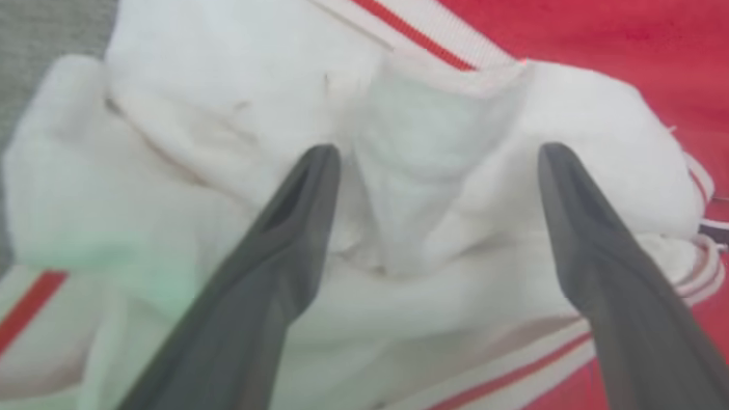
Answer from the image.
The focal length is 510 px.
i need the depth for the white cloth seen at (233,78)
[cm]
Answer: Looks like 11.5 centimeters.
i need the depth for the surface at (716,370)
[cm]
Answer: Looks like 5.8 centimeters.
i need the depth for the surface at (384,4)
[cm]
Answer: Looks like 12.1 centimeters.
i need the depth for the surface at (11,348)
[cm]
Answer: Looks like 10.2 centimeters.
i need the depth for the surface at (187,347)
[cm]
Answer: Looks like 6.9 centimeters.
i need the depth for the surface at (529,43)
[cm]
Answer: Looks like 13.8 centimeters.
